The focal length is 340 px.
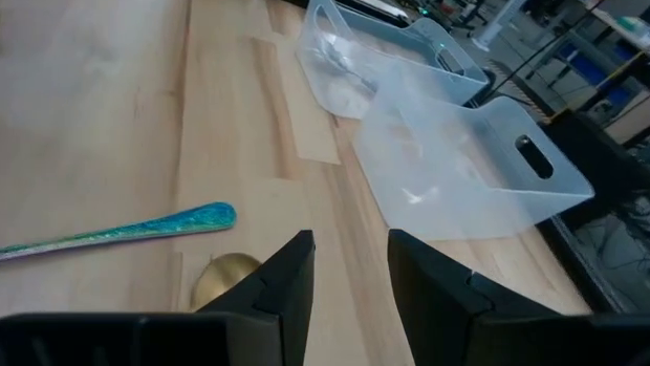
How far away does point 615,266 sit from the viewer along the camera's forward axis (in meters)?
2.164

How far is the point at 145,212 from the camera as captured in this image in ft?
0.657

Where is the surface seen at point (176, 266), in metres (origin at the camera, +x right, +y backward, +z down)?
(-0.083, -0.189, 0.047)

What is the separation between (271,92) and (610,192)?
2.259 meters

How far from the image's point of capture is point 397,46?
0.517m

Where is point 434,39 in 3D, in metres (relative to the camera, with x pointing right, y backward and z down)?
(0.153, -0.472, -0.200)

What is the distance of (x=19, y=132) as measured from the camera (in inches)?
7.73

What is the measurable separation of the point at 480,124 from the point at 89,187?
1.268 ft

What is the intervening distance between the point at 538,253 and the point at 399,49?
1.109 feet

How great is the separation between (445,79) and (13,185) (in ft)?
1.171

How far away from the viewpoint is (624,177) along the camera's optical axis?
1812mm

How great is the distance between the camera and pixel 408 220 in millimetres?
280

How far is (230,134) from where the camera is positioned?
27.1cm

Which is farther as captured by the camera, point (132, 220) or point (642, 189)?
point (642, 189)

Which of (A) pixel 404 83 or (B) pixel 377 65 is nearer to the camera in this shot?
(A) pixel 404 83

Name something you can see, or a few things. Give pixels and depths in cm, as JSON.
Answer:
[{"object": "gold bowl", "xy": [223, 278], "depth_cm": 18.1}, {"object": "teal handle", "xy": [115, 233], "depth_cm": 18.1}]

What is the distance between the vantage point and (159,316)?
0.035 meters

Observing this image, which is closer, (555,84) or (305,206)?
(305,206)
